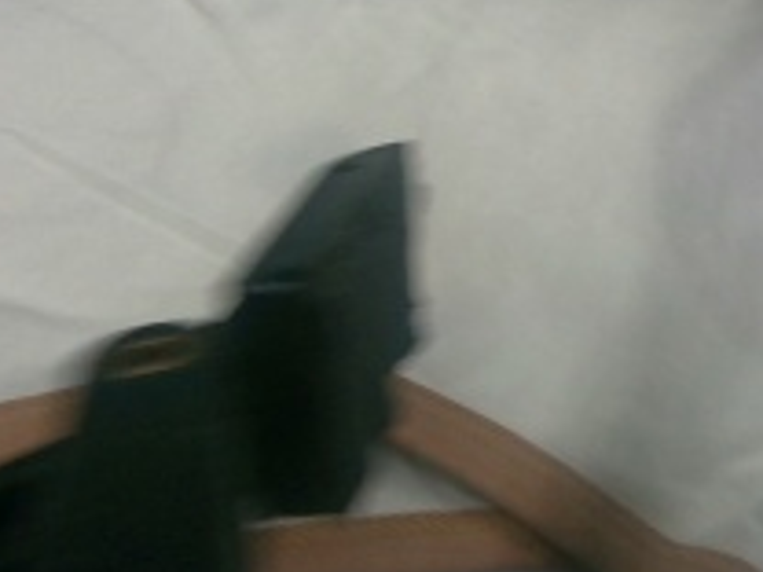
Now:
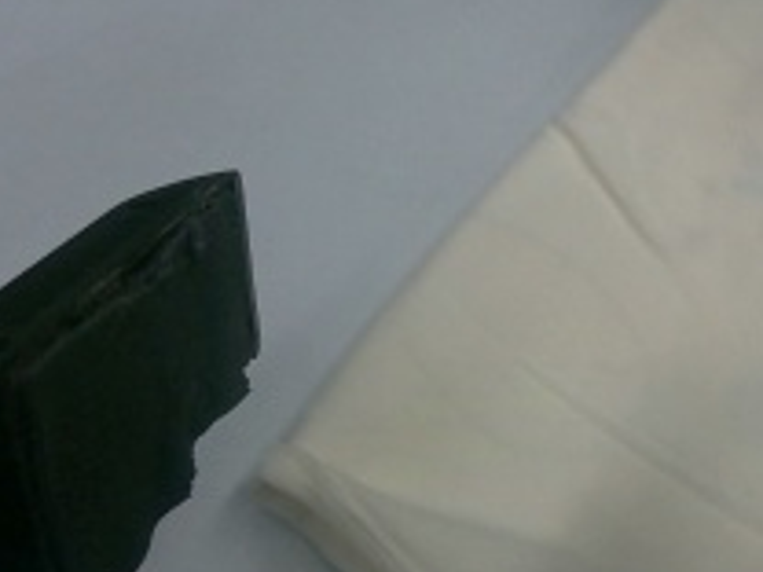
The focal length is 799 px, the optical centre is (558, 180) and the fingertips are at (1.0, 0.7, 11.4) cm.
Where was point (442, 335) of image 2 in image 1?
out of view
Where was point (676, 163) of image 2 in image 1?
out of view
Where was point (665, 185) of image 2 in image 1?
out of view
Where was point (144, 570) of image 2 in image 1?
out of view
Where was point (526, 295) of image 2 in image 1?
[36, 67]
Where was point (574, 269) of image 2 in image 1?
[102, 40]
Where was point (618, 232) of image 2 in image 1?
[166, 3]
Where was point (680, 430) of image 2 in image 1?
[193, 185]
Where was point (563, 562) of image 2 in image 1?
out of view
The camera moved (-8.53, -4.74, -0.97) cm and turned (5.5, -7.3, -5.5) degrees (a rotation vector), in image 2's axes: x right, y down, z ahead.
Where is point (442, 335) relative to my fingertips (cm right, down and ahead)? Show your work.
Same point in image 1: out of view, so can't triangulate
Depth by eye ≈ 19.8 cm
Right of the camera = (x - centre x) * depth / focal length = (442 - 558) * 19.8 / 799 = -2.9 cm
Down from the camera = (y - centre y) * depth / focal length = (335 - 180) * 19.8 / 799 = 3.8 cm
From the fingertips = (right, down, depth) - fingertips = (-2.9, 3.8, 19.8) - (1.0, 0.7, 11.4) = (-3.9, 3.1, 8.4) cm
Would the fingertips close on that exact spot? no
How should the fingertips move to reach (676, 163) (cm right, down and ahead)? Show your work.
Same point in image 1: out of view, so can't triangulate
Depth by eye ≈ 24.6 cm
Right of the camera = (x - centre x) * depth / focal length = (676 - 558) * 24.6 / 799 = 3.6 cm
Down from the camera = (y - centre y) * depth / focal length = (163 - 180) * 24.6 / 799 = -0.5 cm
From the fingertips = (right, down, depth) - fingertips = (3.6, -0.5, 24.6) - (1.0, 0.7, 11.4) = (2.6, -1.2, 13.2) cm
Would the fingertips close on that exact spot? no
